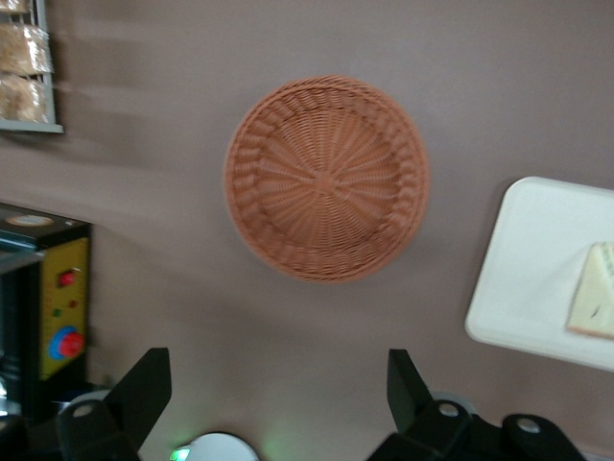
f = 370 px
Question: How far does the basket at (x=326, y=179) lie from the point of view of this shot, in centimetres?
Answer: About 56.8 cm.

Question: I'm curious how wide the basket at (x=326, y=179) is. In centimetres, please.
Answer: About 29.1 cm.

